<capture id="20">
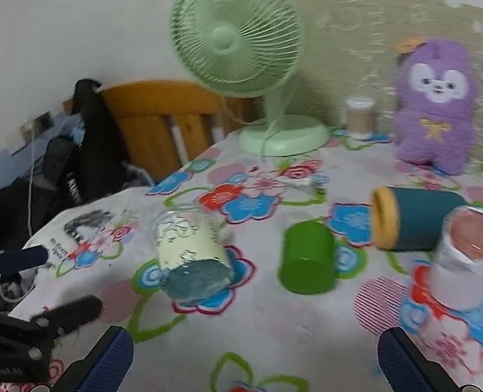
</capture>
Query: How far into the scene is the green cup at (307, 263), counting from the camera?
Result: About 23.3 cm from the camera.
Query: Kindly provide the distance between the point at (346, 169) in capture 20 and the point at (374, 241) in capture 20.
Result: Looks like 17.1 cm.
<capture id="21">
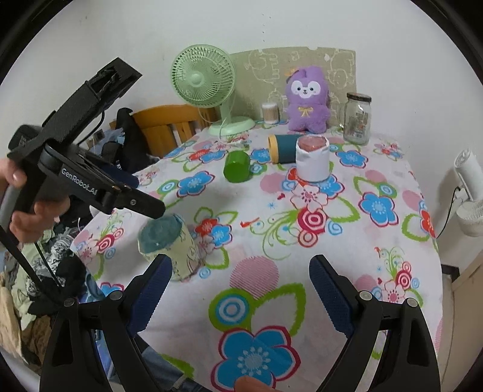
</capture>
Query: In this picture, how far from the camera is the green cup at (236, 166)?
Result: The depth is 34.8 cm.
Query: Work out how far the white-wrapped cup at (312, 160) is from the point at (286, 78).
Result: Best guess: 42.5 cm.
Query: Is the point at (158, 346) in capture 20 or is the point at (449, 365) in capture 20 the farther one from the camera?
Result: I'd go with the point at (158, 346) in capture 20.
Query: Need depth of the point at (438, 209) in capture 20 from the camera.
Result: It's 24.8 cm away.
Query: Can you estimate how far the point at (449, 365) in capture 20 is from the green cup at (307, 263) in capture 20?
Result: approx 15.1 cm
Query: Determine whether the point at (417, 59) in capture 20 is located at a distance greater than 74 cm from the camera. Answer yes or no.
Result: No
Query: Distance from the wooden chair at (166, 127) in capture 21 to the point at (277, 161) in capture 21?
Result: Close to 76.3 cm.
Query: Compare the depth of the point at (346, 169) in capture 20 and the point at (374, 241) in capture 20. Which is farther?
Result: The point at (346, 169) in capture 20 sits farther back.
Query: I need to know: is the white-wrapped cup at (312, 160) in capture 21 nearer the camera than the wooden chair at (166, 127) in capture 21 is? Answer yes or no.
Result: Yes
